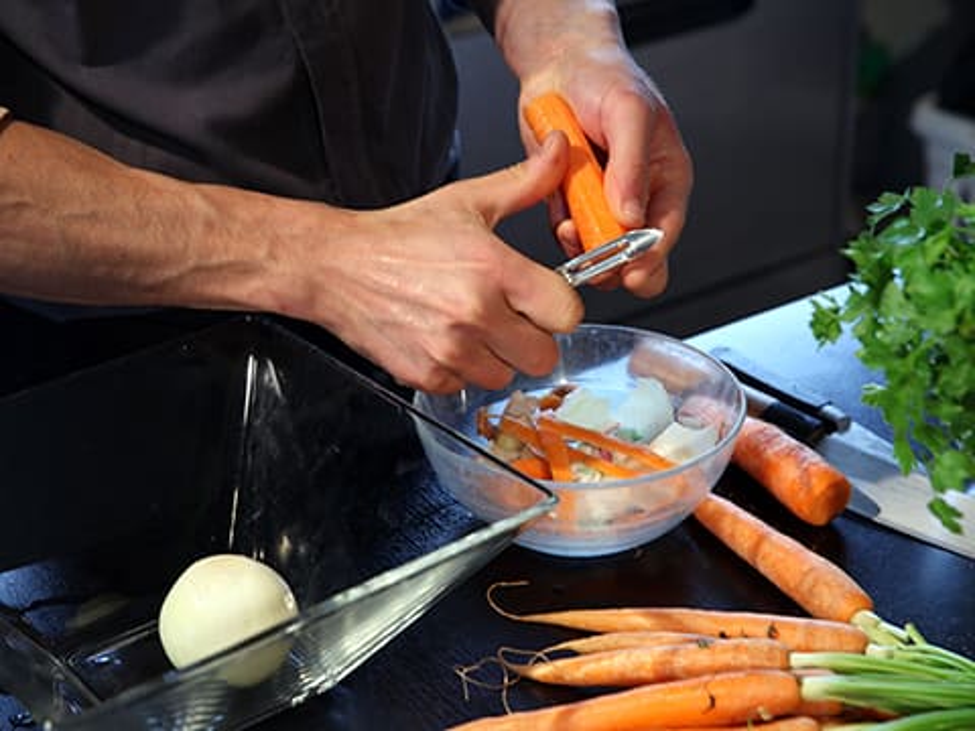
Query: What depth would a depth sensor at the camera report for the carrot at column 703, row 624?
Result: Approximately 4.3 ft.
Query: What's the depth of the glass bowl in this frame?
Result: Approximately 4.3 ft.
Query: Report the depth value at the surface at column 391, row 500.
Result: Approximately 4.4 ft.
Query: Determine the distance from the vegetable peeler at column 608, row 256 to the carrot at column 703, row 624.
Result: Approximately 0.7 ft.
Query: The bowl rim at column 653, row 474 and the peeled onion at column 226, row 614: distance?
Result: Approximately 0.8 ft.
Query: Tell me the distance from the viewpoint to the bowl rim at column 653, row 474.
Result: Approximately 4.3 ft.
Query: how far between the glass bowl at column 598, row 500 and the surface at column 391, row 500
Result: Approximately 0.4 ft.
